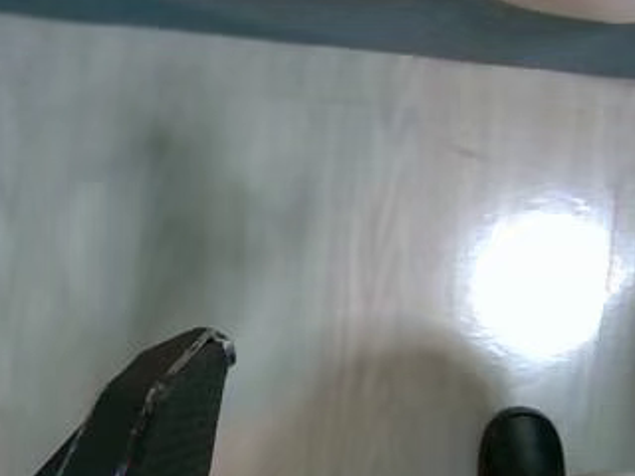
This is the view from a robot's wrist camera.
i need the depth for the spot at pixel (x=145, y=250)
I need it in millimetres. Roughly 695 millimetres from the viewpoint.
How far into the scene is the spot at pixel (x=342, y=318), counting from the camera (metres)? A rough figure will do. The camera is 0.67 metres from the spot at pixel (x=342, y=318).
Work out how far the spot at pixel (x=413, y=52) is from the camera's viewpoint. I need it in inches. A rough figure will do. The spot at pixel (x=413, y=52) sits about 26 inches away.
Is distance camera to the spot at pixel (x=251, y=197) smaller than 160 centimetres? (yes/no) Yes
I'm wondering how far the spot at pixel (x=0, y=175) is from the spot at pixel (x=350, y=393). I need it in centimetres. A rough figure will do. Close to 34 centimetres.
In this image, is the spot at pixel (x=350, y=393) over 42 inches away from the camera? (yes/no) No
